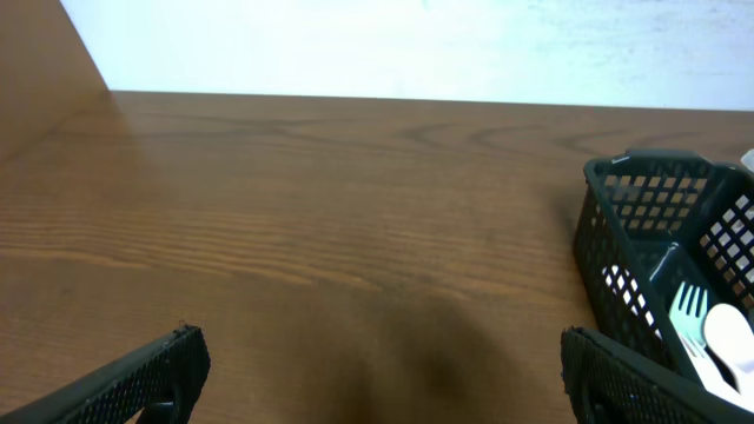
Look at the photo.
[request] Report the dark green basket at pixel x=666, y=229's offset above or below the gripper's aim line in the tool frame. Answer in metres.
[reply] 0.092 m down.
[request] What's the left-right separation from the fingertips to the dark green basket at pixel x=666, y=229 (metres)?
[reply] 0.260 m to the right.
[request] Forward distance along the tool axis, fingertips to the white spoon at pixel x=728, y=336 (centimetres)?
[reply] 13.7 cm.
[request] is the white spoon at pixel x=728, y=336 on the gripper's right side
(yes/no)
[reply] Yes.
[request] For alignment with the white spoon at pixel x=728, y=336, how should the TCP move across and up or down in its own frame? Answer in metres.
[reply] 0.253 m to the right and 0.129 m down.
